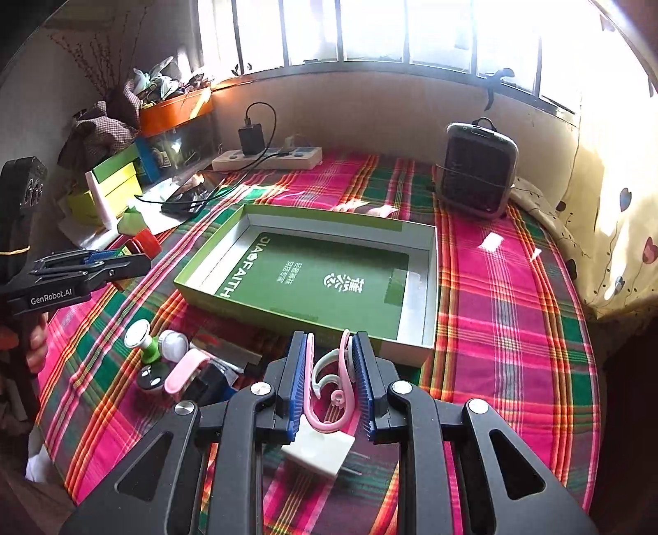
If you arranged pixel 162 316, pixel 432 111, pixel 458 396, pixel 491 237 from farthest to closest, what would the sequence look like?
1. pixel 432 111
2. pixel 491 237
3. pixel 162 316
4. pixel 458 396

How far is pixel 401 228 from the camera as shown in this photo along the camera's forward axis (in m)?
0.268

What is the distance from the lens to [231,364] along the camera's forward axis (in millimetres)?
188

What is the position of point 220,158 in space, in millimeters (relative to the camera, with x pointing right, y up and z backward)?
(-252, 278, -516)

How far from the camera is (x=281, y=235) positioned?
313mm

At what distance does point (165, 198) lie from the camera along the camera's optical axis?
379mm

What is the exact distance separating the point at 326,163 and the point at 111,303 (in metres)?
0.466

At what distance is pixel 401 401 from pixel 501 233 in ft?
1.148

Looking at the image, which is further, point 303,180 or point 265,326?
point 303,180

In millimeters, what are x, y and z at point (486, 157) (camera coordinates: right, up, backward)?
(215, 160, -265)

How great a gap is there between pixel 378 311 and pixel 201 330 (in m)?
0.166

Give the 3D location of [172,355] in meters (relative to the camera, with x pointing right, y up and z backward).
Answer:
(-0.137, -0.070, -0.186)

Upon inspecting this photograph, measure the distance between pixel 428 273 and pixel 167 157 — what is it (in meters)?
0.684

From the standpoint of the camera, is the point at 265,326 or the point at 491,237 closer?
the point at 265,326

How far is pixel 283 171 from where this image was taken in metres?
0.472

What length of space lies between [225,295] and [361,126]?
459 millimetres

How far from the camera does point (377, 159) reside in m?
0.493

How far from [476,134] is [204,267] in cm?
38.4

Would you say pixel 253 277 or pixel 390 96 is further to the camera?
pixel 390 96

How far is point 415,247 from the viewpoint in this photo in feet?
0.908

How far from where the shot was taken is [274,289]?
253mm

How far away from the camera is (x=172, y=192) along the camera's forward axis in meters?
0.392

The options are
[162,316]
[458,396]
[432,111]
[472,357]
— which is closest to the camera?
[458,396]
